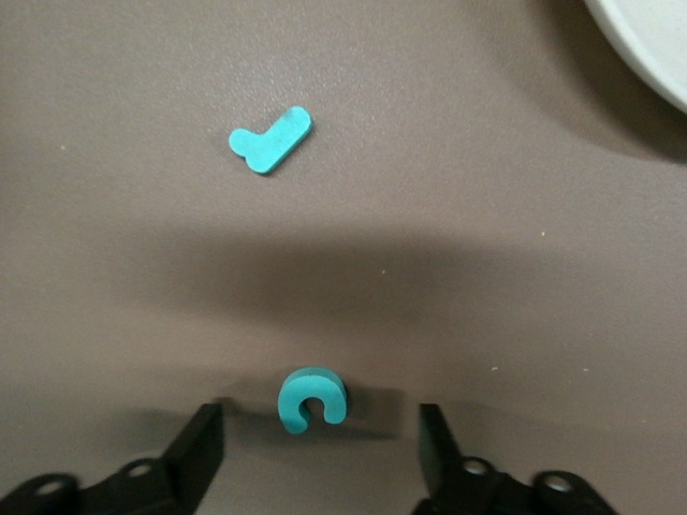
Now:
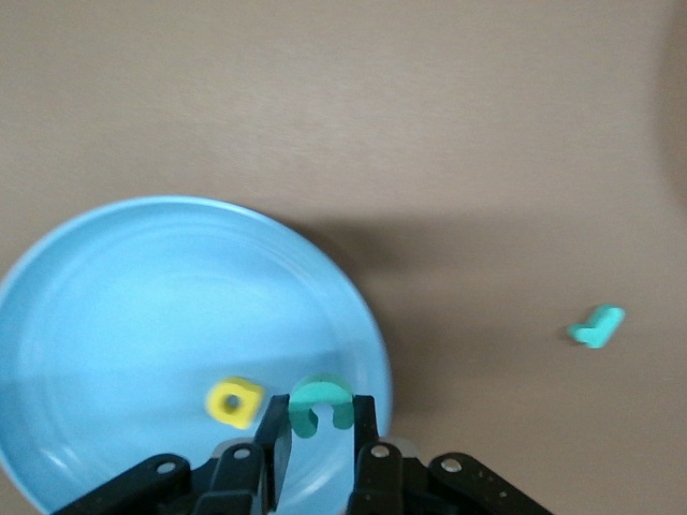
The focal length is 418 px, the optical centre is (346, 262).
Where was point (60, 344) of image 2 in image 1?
out of view
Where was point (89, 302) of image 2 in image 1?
out of view
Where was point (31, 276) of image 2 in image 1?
out of view
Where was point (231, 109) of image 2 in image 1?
out of view
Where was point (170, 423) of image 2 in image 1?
out of view
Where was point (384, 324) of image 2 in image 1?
out of view
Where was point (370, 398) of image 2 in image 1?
on the gripper
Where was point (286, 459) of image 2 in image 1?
on the gripper
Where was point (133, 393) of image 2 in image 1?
out of view
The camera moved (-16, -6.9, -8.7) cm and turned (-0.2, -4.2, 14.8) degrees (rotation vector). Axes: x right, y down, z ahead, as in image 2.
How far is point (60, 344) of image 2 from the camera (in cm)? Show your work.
Same point in image 1: out of view, so can't triangulate
Depth ≈ 20.9 cm
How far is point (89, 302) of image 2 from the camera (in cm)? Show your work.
Same point in image 1: out of view, so can't triangulate
Depth ≈ 20.9 cm
